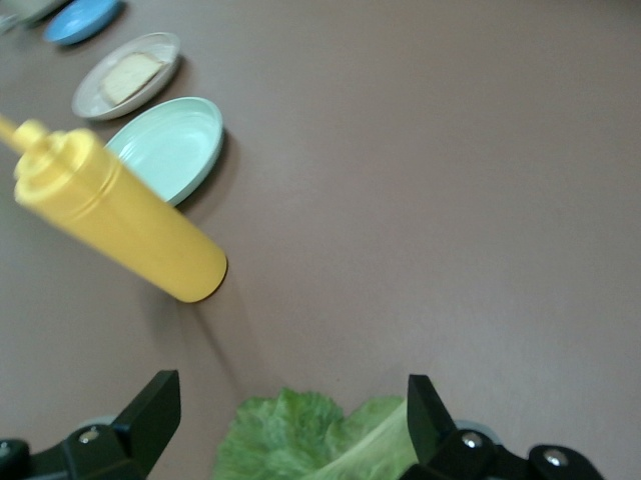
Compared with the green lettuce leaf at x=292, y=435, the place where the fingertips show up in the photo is higher.
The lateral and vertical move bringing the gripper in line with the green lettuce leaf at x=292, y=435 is 0.009 m left and 0.082 m down.
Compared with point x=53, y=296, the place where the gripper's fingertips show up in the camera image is lower.
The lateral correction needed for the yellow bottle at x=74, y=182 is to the left.
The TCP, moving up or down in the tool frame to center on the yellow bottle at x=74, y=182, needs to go 0.087 m up.
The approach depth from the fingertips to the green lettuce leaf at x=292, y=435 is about 0.087 m.
